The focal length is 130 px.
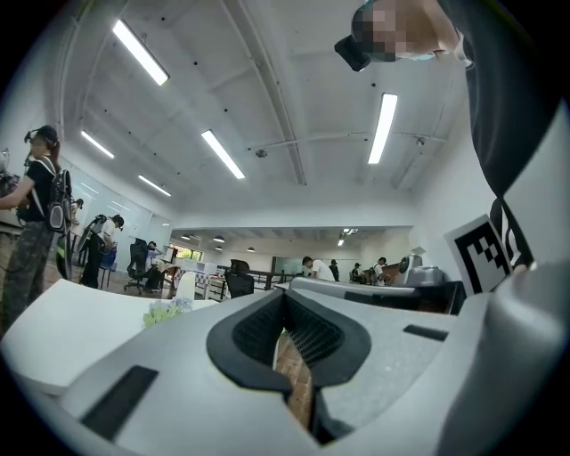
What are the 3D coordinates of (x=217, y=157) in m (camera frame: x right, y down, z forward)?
(-1.746, -1.821, 3.111)

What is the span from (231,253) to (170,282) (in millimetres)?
2688

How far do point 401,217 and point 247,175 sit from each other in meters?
4.30

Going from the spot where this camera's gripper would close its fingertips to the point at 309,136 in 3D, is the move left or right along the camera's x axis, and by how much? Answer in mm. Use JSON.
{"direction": "right", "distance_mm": 505}

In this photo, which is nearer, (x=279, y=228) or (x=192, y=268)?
(x=192, y=268)

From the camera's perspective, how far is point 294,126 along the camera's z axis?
2188 millimetres

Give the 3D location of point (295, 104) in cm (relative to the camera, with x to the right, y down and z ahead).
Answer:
(18.9, -203.9, 179.2)

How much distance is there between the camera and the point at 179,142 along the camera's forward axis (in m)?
2.62

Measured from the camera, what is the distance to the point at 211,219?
4286 millimetres

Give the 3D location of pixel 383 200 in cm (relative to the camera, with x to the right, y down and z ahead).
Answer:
(252.2, -64.0, 292.4)

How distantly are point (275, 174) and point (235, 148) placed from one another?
127.0 centimetres

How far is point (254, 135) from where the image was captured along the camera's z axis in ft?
8.36

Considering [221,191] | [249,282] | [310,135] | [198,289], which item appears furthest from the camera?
[221,191]

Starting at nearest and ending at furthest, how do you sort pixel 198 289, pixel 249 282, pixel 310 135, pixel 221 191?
pixel 249 282 → pixel 310 135 → pixel 198 289 → pixel 221 191

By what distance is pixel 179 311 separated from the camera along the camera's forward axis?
0.36m

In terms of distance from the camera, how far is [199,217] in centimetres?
446.7

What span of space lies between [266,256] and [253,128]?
434.9cm

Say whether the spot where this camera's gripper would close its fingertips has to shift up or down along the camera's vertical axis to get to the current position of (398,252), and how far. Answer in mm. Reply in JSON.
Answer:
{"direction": "down", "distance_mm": 808}

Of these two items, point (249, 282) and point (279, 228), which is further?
point (279, 228)

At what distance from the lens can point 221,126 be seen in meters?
2.31

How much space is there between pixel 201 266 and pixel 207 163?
2837 millimetres

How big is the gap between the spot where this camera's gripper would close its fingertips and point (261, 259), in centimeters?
542.6

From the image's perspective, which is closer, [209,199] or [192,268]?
[192,268]

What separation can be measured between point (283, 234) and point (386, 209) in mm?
3538

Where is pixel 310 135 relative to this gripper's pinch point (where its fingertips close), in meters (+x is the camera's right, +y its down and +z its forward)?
(0.517, -1.851, 2.242)

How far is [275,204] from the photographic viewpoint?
3765 millimetres

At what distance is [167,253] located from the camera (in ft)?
10.72
